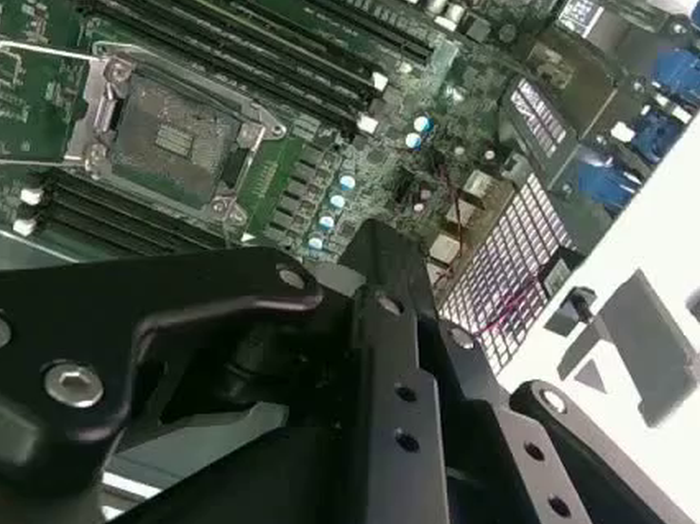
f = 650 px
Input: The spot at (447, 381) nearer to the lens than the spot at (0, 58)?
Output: yep
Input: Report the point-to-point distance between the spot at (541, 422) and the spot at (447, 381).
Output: 0.7 inches
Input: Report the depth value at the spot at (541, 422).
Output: 4.5 inches
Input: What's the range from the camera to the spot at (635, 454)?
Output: 18.8 inches
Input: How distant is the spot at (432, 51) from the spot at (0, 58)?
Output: 8.6 inches
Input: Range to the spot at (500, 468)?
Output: 3.5 inches
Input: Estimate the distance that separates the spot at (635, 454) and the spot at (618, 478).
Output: 16.7 inches
